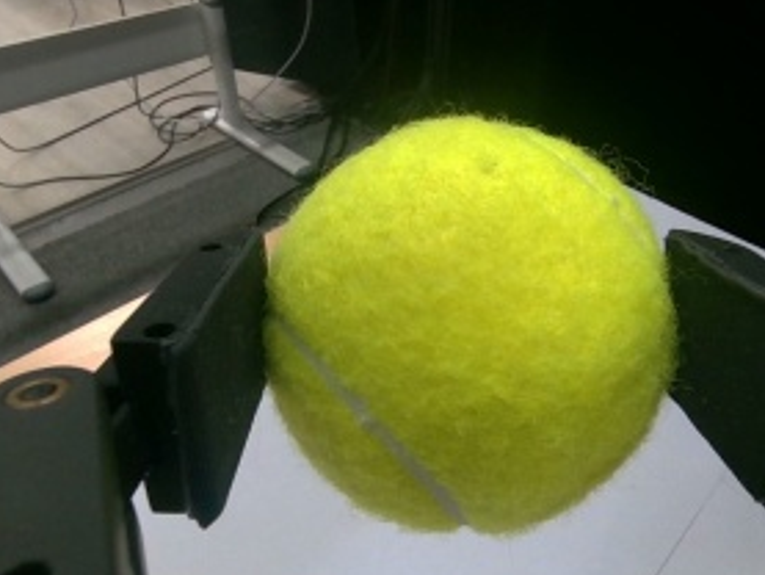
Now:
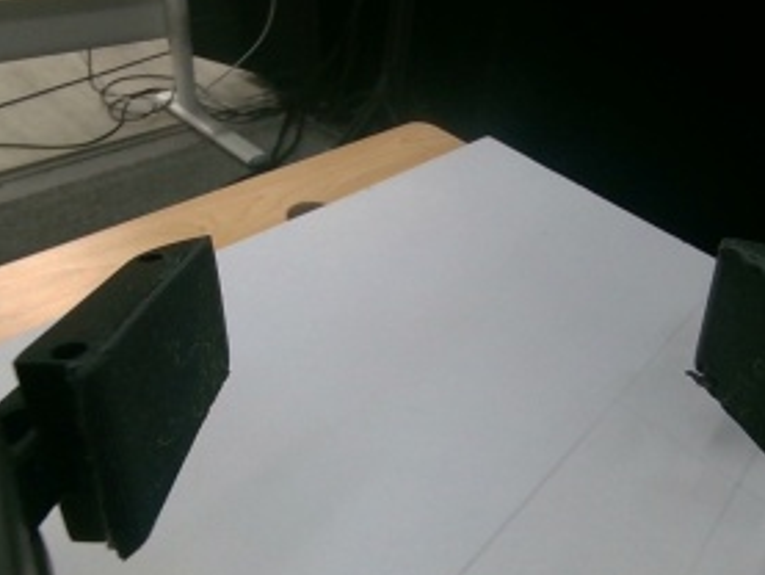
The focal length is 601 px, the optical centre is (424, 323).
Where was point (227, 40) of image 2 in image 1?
[267, 50]
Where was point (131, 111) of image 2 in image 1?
[179, 132]
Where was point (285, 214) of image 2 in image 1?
hidden
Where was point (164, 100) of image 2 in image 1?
[210, 118]
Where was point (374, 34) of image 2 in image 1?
[413, 30]
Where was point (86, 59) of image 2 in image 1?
[133, 85]
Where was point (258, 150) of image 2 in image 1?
[304, 160]
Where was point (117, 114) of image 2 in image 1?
[166, 136]
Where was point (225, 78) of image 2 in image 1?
[268, 89]
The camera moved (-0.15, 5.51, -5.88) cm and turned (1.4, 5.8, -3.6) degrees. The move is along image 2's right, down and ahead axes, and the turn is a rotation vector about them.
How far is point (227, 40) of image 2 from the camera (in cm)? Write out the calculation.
In image 1: (267, 50)
Lens distortion: small
Corrected for the turn = (267, 50) rotated by (-1.4, -5.8, 3.6) degrees = (220, 48)
Disparity in y = 48 - 40 = 8 px, too small to triangulate
Estimated depth ≈ 192.6 cm
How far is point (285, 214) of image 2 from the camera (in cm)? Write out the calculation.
In image 1: hidden, so can't triangulate
Estimated depth ≈ 56.2 cm
